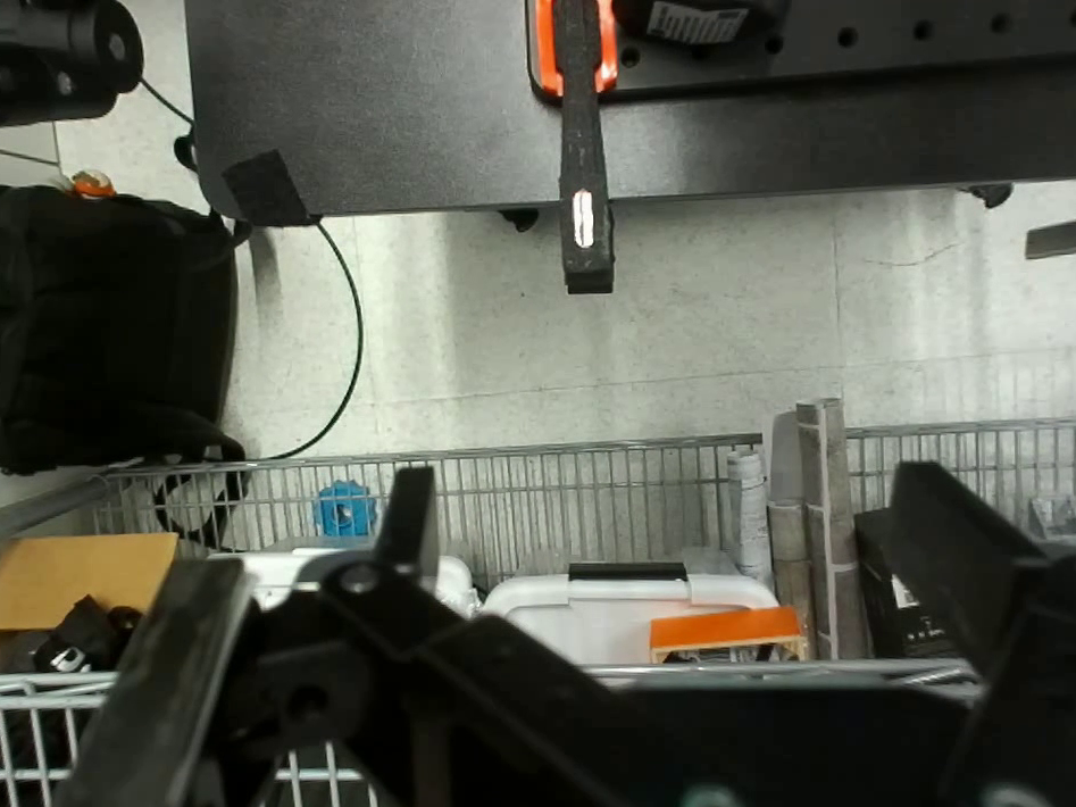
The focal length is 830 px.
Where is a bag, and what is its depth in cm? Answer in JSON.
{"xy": [72, 379], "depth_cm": 82.6}
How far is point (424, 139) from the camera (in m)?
0.324
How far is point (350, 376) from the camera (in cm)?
115.7
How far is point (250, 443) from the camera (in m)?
1.182
